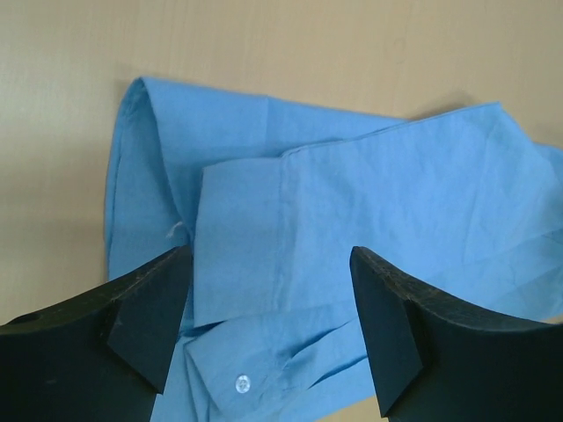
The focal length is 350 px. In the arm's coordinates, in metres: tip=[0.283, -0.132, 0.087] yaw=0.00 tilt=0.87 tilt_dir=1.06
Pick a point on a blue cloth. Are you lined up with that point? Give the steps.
Blue cloth: pixel (273, 185)
Where the gripper would land, going straight down: (214, 225)
Offset right in the image ≈ 0.040 m
Offset up in the image ≈ 0.023 m
Image right, in the arm's axes = (cos(yaw), sin(yaw)) = (cos(0.00), sin(0.00)) = (1.000, 0.000)
Image up, in the arm's axes = (-sin(yaw), cos(yaw)) = (0.000, 1.000)
Move = offset right × image right + offset up × image up = 0.040 × (1.000, 0.000) + 0.023 × (0.000, 1.000) = (0.040, 0.023) m
Target = tip + move = (0.283, -0.132) + (0.040, 0.023) = (0.323, -0.109) m
Distance to move = √(0.040² + 0.023²) = 0.046 m
Lined up (within 0.02 m)? 0.046 ≥ 0.02, so no
